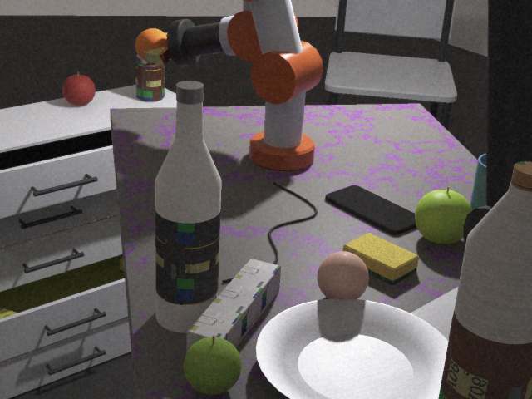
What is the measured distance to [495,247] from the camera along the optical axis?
2.488ft

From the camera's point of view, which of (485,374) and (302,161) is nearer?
(485,374)

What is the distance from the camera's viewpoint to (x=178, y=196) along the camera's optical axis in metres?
0.959

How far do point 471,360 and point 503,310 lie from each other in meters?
0.066

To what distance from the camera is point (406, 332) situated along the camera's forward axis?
1040 mm

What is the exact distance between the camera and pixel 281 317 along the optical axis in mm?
1038

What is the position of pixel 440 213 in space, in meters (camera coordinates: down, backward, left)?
(0.020, -1.232, -0.251)

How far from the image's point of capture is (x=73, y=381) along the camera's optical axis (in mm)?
2112

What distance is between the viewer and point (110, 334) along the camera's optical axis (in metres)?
2.155

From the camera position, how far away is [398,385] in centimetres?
96.2

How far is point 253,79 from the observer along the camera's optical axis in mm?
1446

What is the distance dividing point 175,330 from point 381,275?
0.303 m

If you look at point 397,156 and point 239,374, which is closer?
point 239,374

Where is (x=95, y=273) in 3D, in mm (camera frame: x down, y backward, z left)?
(202, -2330, 464)

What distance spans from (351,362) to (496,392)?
8.77 inches

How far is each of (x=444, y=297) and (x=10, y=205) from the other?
1067mm

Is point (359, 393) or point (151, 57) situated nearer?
point (359, 393)
